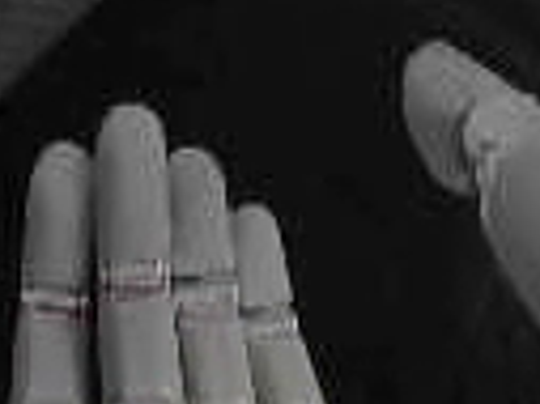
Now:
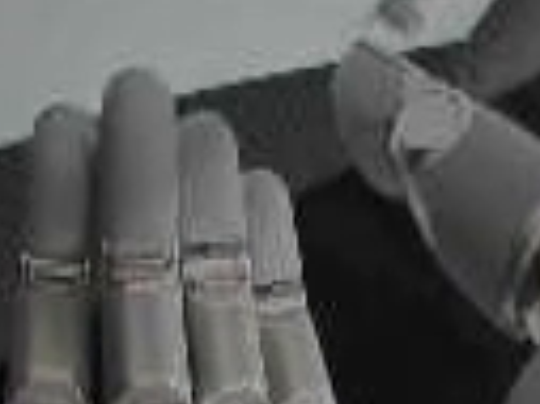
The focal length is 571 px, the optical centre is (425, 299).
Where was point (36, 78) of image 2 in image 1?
out of view
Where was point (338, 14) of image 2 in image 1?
out of view
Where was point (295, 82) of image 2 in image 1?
out of view
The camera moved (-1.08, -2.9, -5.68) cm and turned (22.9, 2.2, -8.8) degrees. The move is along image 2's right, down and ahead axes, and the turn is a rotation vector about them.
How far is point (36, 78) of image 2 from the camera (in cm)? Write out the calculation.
Same point in image 1: out of view, so can't triangulate
Estimated depth ≈ 15.0 cm
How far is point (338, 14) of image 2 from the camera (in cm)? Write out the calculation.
Same point in image 1: out of view, so can't triangulate
Estimated depth ≈ 27.5 cm
